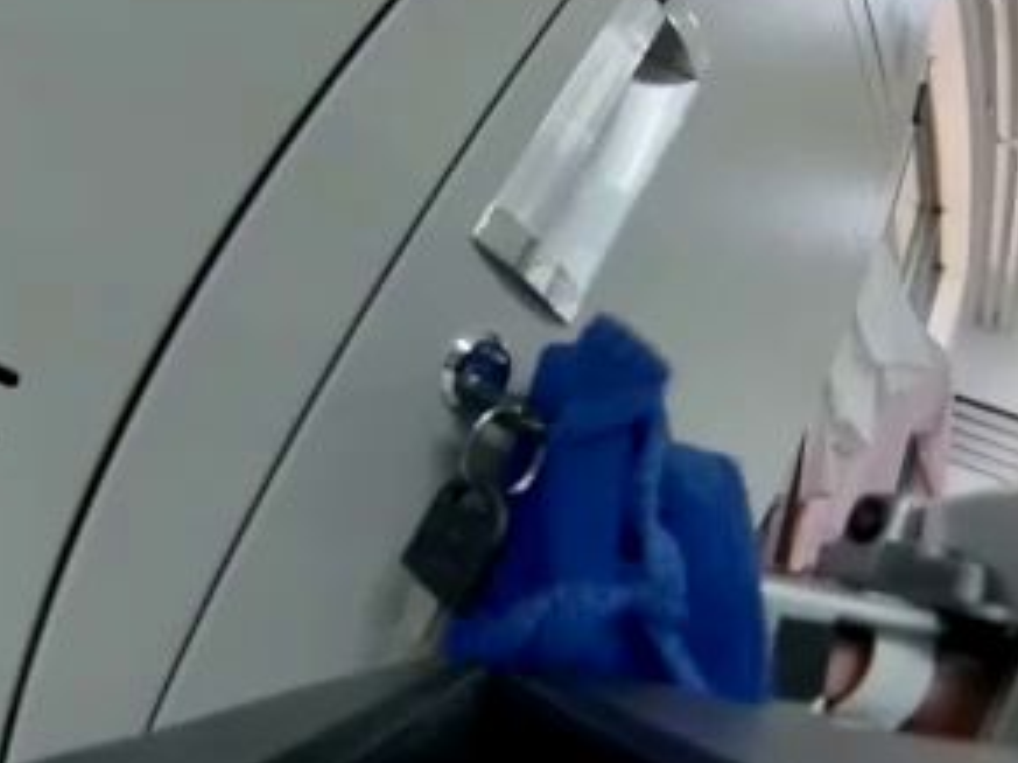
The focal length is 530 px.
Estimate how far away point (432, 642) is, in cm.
15.4
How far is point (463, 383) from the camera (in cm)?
12.8
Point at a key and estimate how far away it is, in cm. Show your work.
Location: (453, 547)
Edge pixels: (430, 590), (489, 487)
Apparent size = sqrt((489 - 430)**2 + (590 - 487)**2) = 119 px
Real size ~ 2.5 cm
Depth = focal length * real size / apparent size = 530 * 2.5 / 119 = 11.1 cm
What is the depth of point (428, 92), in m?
0.102
